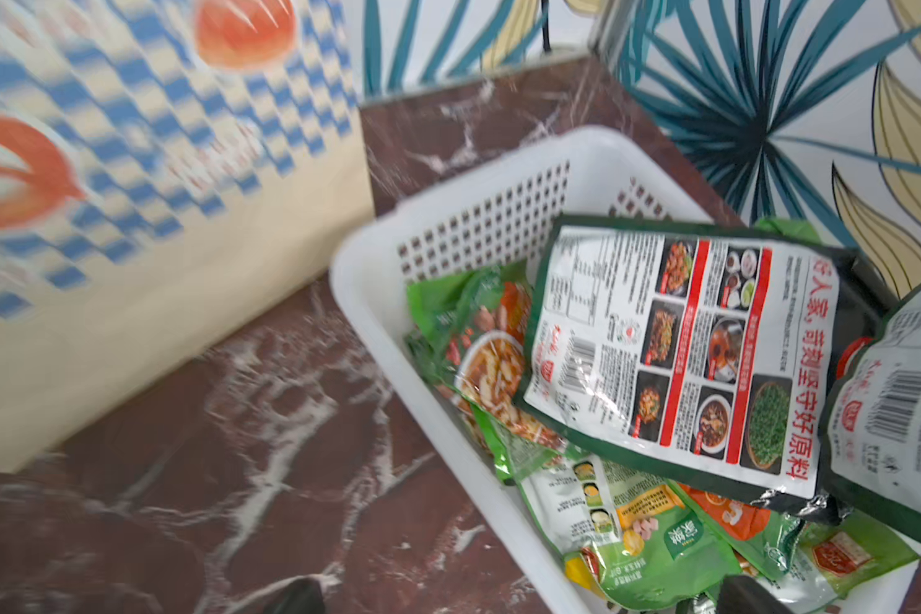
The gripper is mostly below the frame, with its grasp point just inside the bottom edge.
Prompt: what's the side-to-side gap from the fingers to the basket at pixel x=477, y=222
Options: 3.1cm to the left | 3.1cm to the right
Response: 3.1cm to the left

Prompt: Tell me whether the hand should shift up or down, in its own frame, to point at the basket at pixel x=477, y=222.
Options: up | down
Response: up

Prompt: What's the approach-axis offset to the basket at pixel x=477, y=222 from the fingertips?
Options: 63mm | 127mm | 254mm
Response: 254mm

